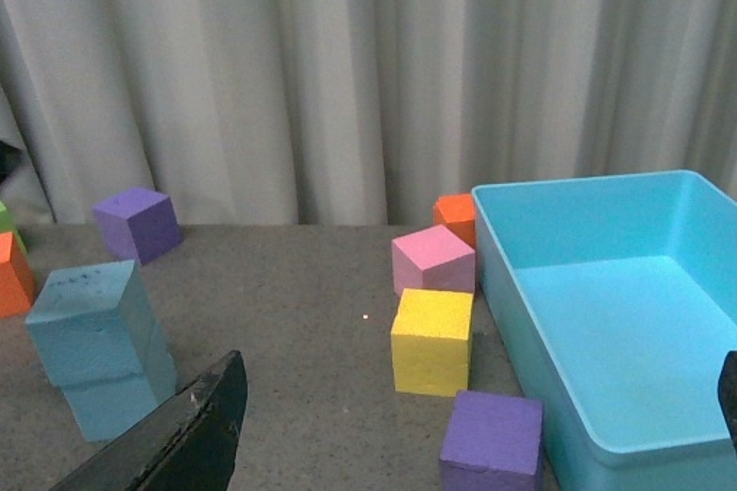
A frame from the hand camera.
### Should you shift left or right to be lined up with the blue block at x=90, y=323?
Left.

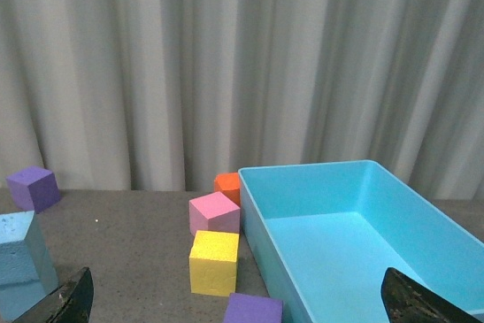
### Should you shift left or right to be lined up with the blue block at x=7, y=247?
Left.

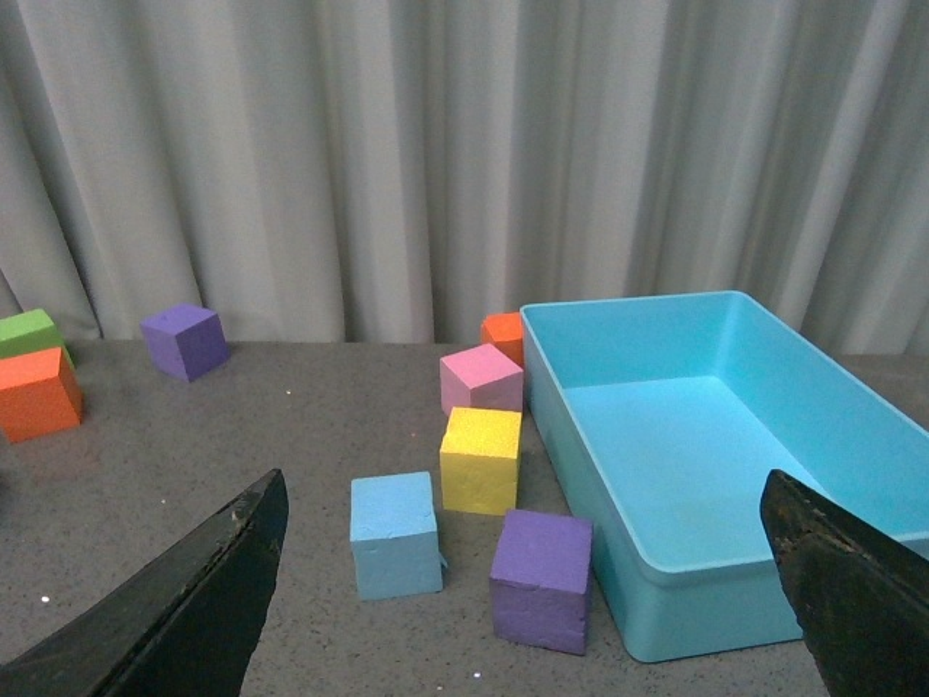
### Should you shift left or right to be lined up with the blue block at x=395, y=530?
Left.

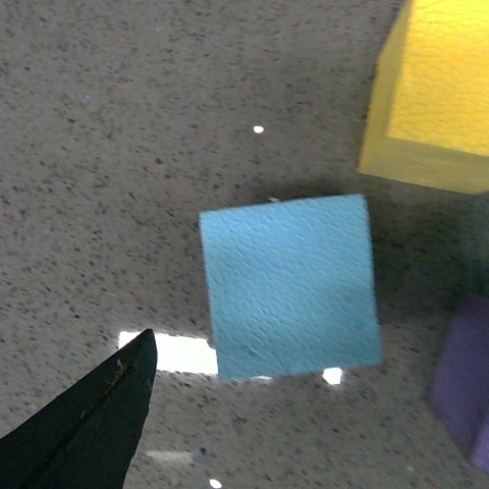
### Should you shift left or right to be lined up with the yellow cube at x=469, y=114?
Right.

